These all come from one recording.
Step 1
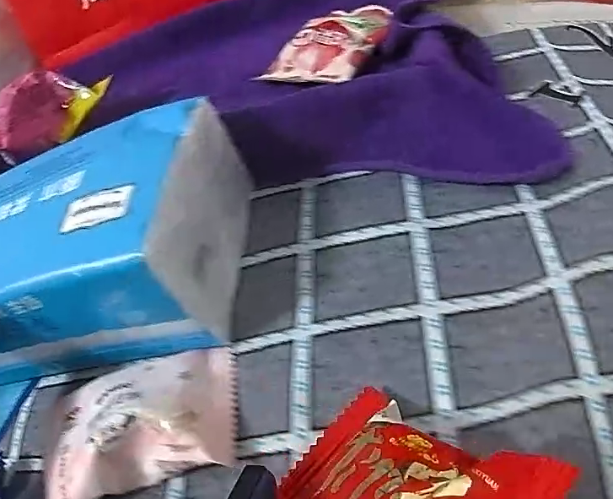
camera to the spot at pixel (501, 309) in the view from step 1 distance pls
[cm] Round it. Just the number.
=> 15
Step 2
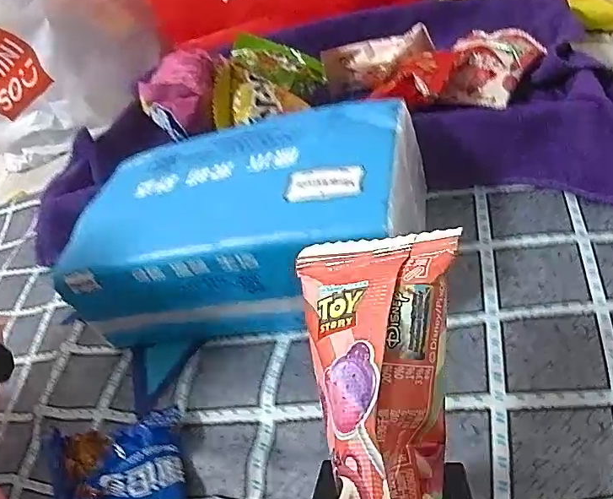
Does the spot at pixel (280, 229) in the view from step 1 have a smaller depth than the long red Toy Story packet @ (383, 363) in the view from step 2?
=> nope
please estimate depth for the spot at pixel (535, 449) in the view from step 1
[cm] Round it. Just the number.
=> 12
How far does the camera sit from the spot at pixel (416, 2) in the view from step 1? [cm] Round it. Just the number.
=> 23
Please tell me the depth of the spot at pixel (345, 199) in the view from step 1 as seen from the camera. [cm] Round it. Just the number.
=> 21
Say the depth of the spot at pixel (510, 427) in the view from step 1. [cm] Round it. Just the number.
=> 12
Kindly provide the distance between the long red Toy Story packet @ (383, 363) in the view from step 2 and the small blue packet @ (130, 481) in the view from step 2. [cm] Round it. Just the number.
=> 13
